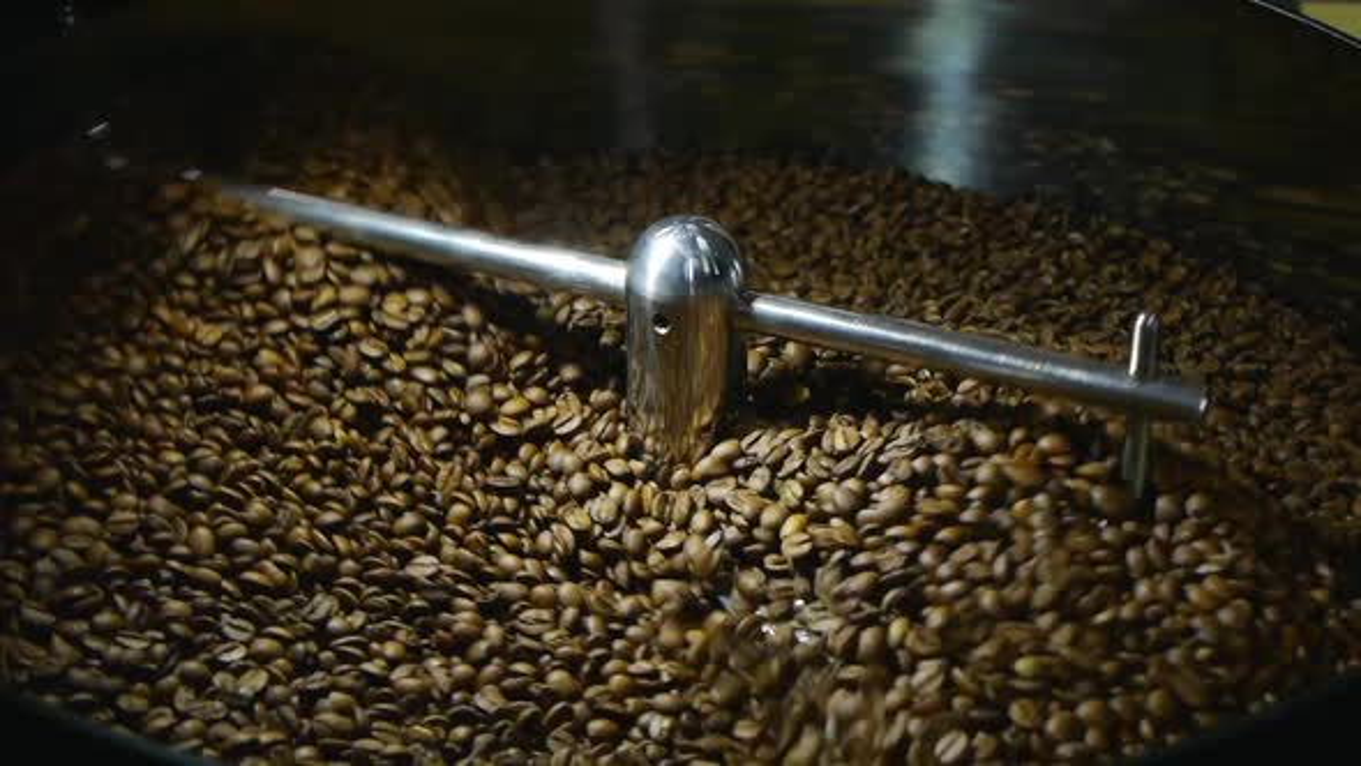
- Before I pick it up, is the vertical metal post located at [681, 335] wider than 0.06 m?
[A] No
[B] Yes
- A
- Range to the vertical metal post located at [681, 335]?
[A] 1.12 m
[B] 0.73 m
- B
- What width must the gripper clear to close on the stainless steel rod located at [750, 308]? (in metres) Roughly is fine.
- 0.01 m
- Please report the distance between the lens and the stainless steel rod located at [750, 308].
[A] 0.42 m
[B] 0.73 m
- B
